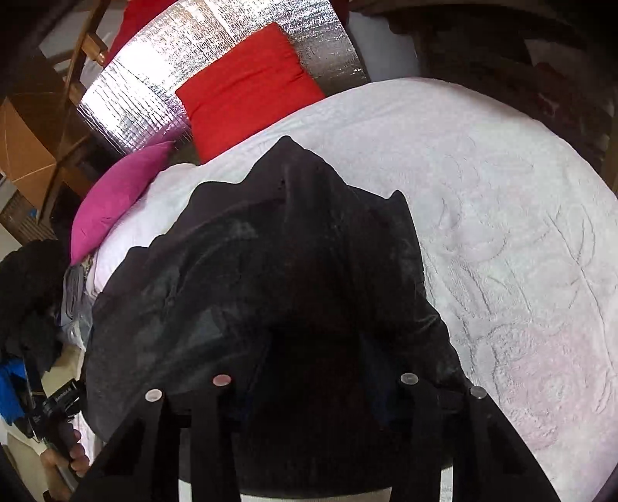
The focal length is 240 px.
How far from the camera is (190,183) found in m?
0.498

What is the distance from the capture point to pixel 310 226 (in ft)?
0.468

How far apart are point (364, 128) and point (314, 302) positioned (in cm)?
30.2

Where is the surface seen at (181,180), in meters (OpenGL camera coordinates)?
(-0.337, 0.234, -0.509)

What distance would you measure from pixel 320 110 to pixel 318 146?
19.1 centimetres

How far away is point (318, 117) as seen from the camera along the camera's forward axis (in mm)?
408

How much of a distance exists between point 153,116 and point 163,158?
0.285 metres

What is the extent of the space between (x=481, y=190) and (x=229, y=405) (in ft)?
0.826

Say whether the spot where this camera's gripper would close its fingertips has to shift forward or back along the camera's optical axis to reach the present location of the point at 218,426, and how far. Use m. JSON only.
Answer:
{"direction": "back", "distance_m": 0.078}

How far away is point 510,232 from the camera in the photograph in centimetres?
14.6

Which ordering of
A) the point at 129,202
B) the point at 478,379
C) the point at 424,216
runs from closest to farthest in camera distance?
the point at 478,379, the point at 424,216, the point at 129,202

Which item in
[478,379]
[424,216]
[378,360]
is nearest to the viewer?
[378,360]

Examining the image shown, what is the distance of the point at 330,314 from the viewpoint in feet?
0.410

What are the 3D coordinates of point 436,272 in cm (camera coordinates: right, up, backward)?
(9.4, 0.0, -16.3)

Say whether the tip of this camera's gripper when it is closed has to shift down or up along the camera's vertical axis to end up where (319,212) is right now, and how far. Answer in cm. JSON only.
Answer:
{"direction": "up", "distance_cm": 7.4}

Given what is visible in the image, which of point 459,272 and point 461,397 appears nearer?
point 461,397

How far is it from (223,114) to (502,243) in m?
0.716

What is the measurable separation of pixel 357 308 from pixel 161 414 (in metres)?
0.103

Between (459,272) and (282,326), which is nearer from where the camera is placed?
(282,326)

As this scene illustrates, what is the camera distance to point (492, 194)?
16.8 cm

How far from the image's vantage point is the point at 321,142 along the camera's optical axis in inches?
12.99

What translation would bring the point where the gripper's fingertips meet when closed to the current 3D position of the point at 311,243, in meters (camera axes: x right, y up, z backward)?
(-0.002, 0.053, -0.009)

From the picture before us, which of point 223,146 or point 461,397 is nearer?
point 461,397

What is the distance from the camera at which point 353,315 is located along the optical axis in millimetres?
123

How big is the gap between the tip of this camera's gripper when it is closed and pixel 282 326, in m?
0.019

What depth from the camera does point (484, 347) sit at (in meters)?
0.122

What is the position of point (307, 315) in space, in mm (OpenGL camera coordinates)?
(-3, -24, -127)
